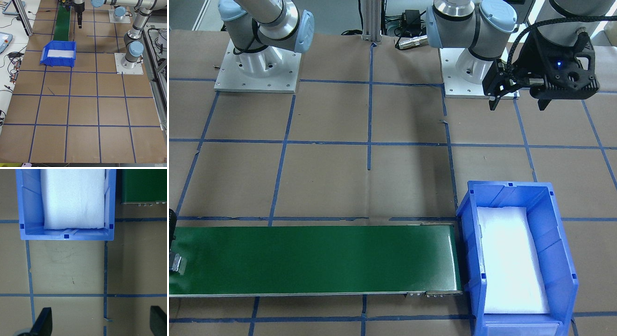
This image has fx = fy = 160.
the white foam liner located at (72,200) camera range: 0.432 meters
closest to lens, pixel (62,197) or pixel (97,286): Pixel (62,197)
pixel (74,268) depth (from camera): 0.506 meters
3D distance between pixel (116,278) and pixel (97,286): 0.062 meters
pixel (140,262) depth from viewpoint: 0.491 meters
est. distance pixel (140,262) to the white foam liner located at (72,200): 0.272 meters
depth at pixel (99,313): 0.533 meters
pixel (100,258) distance from lens: 0.495 meters
